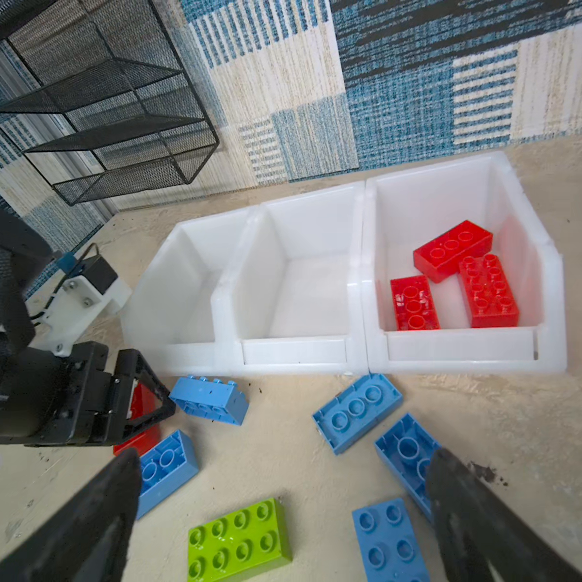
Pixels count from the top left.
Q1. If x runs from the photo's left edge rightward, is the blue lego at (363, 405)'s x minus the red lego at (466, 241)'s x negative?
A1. Yes.

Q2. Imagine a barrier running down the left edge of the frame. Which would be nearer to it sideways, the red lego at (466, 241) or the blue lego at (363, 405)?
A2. The blue lego.

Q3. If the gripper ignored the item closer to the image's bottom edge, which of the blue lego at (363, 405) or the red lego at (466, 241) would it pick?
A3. The red lego.

